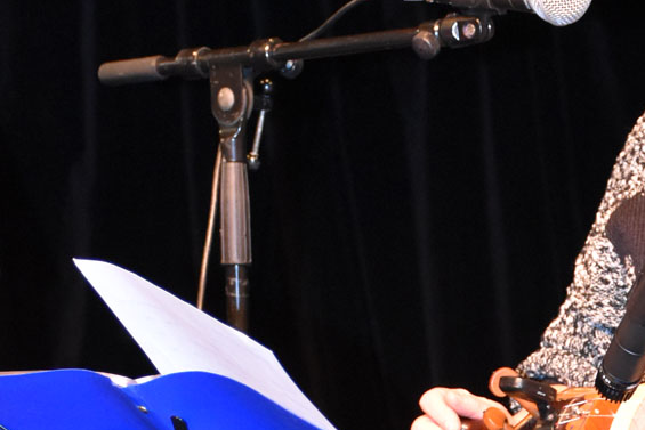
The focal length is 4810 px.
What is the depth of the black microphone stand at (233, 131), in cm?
359.5
